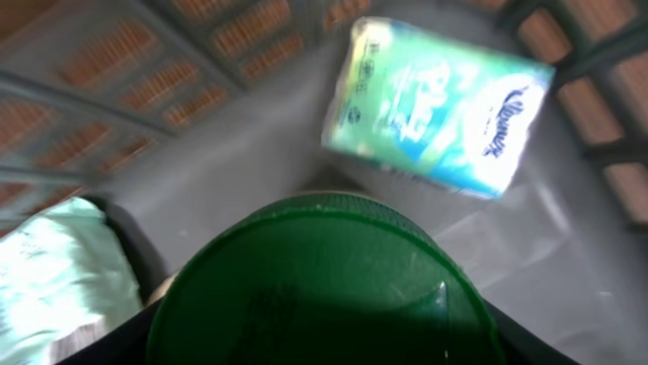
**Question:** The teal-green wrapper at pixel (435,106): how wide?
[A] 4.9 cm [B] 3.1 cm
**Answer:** A

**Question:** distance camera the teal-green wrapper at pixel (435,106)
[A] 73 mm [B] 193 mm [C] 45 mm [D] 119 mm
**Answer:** D

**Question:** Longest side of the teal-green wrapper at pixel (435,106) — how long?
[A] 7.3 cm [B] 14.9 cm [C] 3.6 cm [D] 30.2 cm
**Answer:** A

